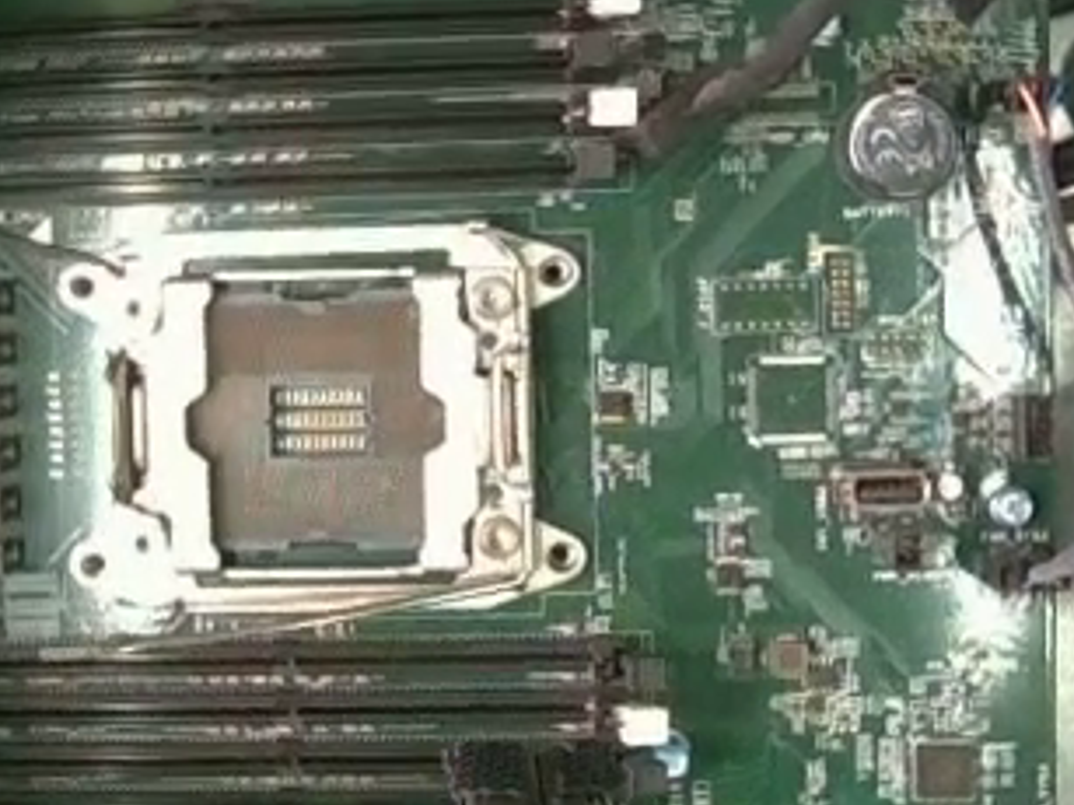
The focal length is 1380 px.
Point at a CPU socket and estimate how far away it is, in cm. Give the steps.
Location: (316, 453)
Edge pixels: (106, 427), (529, 416)
Span in the image = √((529 - 106)² + (427 - 416)²) = 423 px
Physical span ≈ 8.4 cm
Depth = focal length · physical span / span in the image = 1380 · 8.4 / 423 = 27.4 cm
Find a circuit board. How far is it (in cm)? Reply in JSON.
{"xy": [785, 523], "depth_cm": 27.4}
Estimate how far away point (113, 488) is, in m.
0.275
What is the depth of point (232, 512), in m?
0.277
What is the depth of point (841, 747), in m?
0.274
